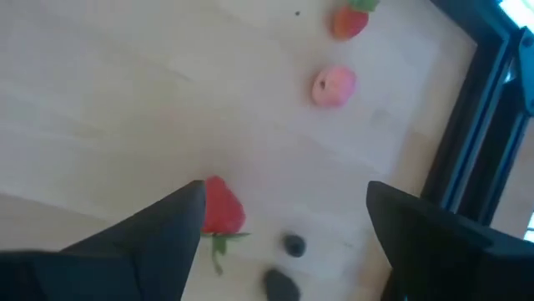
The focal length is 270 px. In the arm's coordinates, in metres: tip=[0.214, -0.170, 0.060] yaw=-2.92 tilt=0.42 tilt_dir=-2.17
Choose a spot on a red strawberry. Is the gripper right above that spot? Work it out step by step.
Red strawberry: at (221, 210)
Going straight down, the gripper lands at: (249, 170)
Error right in the picture ≈ -0.019 m
Error up in the picture ≈ -0.022 m
Picture right, in the arm's axes = (cos(yaw), sin(yaw)) = (cos(-2.92), sin(-2.92)) = (-0.976, -0.220)
Picture up, in the arm's axes = (-sin(yaw), cos(yaw)) = (0.220, -0.976)
Move = error right * picture right + error up * picture up = -0.019 * (-0.976, -0.220) + (-0.022) * (0.220, -0.976) = (0.014, 0.026) m
Goal = tip + move = (0.214, -0.170) + (0.014, 0.026) = (0.228, -0.144) m
Distance to move = sqrt(0.014^2 + 0.026^2) = 0.030 m
Lined up (within 0.02 m)? 0.030 >= 0.02, so no
